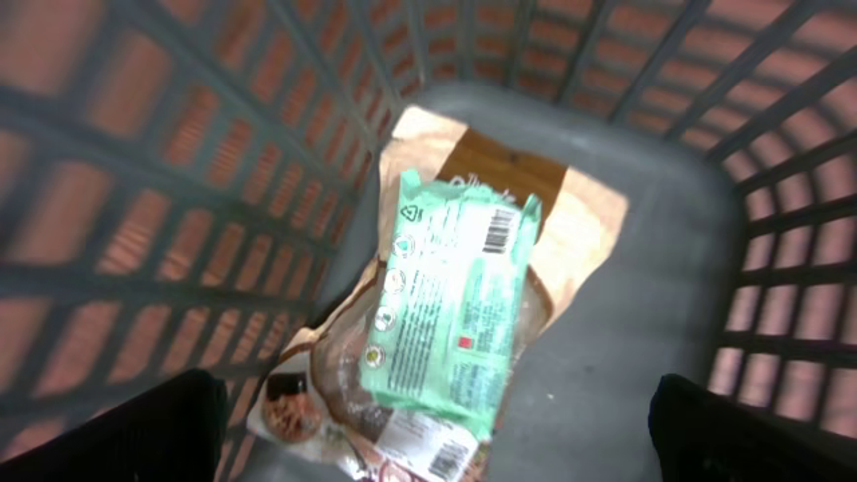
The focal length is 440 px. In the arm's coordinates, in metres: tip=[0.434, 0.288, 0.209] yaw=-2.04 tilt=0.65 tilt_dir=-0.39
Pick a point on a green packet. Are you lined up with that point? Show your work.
Green packet: pixel (442, 332)
Spot straight below the gripper: (443, 356)
Error right in the image: about -0.001 m
Error up in the image: about 0.012 m
Image right, in the arm's axes = (cos(yaw), sin(yaw)) = (cos(-2.04), sin(-2.04)) = (-0.452, -0.892)
Image up, in the arm's axes = (-sin(yaw), cos(yaw)) = (0.892, -0.452)
Move = error right * image right + error up * image up = -0.001 * (-0.452, -0.892) + 0.012 * (0.892, -0.452) = (0.011, -0.005) m
Target = tip + move = (0.434, 0.288) + (0.011, -0.005) = (0.445, 0.283) m
Length of the move = sqrt(0.011^2 + (-0.005)^2) = 0.012 m
Lined up (within 0.02 m)? 0.012 < 0.02, so yes
